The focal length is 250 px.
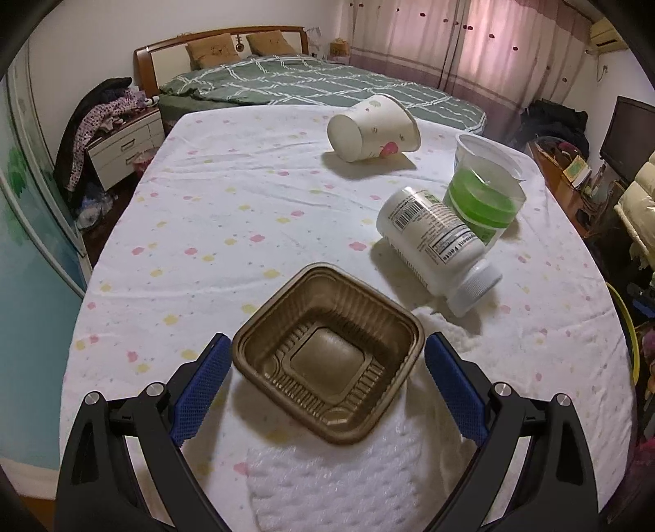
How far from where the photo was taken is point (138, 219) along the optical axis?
0.580 feet

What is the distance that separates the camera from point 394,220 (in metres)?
0.149

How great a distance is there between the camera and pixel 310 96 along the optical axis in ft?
3.247

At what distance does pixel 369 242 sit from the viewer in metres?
0.180

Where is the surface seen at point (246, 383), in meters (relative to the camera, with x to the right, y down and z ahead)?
(-0.040, 0.058, 0.114)

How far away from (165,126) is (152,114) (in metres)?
0.158

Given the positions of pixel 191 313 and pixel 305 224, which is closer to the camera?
pixel 191 313

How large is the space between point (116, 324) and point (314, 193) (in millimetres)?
185

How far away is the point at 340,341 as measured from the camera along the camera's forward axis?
0.131 metres

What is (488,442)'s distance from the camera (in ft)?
0.144

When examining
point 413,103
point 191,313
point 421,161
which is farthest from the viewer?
point 413,103

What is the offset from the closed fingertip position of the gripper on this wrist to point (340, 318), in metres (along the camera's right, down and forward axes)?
(0.009, -0.008, 0.004)

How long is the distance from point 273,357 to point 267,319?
0.023 m

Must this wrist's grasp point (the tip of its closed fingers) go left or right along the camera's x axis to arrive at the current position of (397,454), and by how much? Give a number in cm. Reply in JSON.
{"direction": "right", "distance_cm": 3.7}

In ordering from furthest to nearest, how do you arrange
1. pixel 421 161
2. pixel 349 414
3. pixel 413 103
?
pixel 413 103
pixel 421 161
pixel 349 414

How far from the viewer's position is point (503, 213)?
0.441 ft

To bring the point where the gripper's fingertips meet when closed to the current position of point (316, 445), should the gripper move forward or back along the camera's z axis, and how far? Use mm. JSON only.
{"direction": "back", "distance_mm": 32}

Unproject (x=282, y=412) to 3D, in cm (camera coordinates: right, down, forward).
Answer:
(-2.1, 7.0, 10.8)

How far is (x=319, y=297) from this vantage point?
5.18 inches

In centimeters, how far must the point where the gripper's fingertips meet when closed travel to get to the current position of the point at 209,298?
7.3

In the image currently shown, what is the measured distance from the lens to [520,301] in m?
0.159

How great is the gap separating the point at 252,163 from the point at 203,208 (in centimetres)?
7.6

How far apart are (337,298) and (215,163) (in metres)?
0.201

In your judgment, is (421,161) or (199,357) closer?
(199,357)

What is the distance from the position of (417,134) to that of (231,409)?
29.6 cm

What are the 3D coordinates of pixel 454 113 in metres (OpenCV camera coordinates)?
(0.786, -0.945, 1.159)
